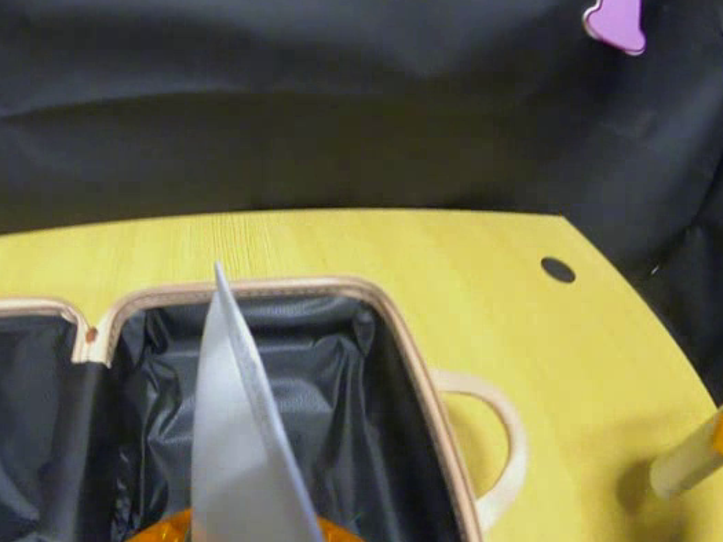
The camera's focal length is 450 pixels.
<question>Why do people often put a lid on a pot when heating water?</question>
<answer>A lid traps heat and steam, so the water boils sooner.</answer>
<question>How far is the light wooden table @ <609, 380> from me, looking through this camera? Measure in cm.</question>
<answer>41.5 cm.</answer>
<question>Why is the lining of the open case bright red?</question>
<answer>The lining isn't red; it is black.</answer>
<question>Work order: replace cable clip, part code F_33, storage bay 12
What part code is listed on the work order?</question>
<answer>The part code listed is F_33.</answer>
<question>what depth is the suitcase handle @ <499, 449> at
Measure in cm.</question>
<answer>32.1 cm.</answer>
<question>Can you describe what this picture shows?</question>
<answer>An open case with a black lining and pale pinkish trim sits on a light wooden table in front of a black sheet, with a pointed grey-white object and bits of orange in the foreground.</answer>
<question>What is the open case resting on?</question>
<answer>It is resting on a light yellowish wooden table.</answer>
